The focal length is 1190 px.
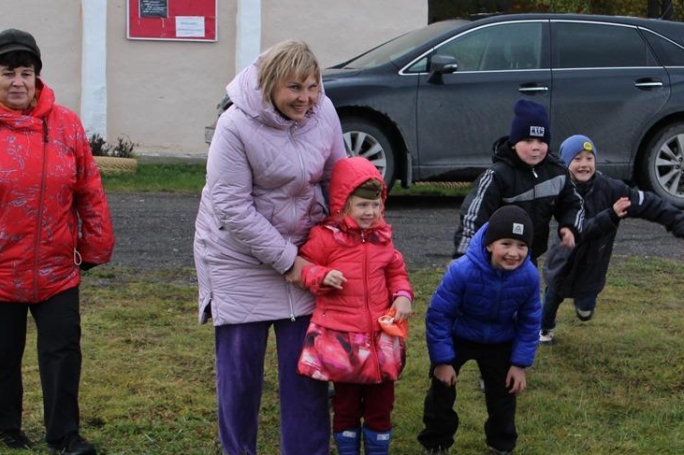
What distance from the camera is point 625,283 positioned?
27.1 ft

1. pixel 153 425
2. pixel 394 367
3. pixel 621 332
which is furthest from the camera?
pixel 621 332

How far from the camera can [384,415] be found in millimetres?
4504

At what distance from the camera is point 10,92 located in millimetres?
4544

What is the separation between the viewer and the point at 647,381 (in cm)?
600

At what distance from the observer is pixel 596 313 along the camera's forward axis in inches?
291

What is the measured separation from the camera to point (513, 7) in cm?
3787

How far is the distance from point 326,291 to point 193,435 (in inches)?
42.4

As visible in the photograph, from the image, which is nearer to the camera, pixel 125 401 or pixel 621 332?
pixel 125 401

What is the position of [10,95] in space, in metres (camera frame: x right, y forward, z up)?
(-1.24, 4.55, 0.49)

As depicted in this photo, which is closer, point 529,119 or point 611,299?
point 529,119

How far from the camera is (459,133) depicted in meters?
11.0

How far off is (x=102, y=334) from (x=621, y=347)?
2.89 metres

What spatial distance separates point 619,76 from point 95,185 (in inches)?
300

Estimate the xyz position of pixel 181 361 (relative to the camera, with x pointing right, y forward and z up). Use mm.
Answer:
(-818, 6134, -687)

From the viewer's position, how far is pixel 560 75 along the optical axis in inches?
442

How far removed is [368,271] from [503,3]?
33.1 metres

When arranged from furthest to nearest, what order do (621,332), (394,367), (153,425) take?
1. (621,332)
2. (153,425)
3. (394,367)

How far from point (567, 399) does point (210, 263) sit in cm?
206

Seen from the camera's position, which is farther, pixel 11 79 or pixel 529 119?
pixel 529 119

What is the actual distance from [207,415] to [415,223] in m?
5.49

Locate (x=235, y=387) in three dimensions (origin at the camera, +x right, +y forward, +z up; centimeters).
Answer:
(-41, 459, -62)

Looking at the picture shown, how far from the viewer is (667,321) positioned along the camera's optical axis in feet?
23.5
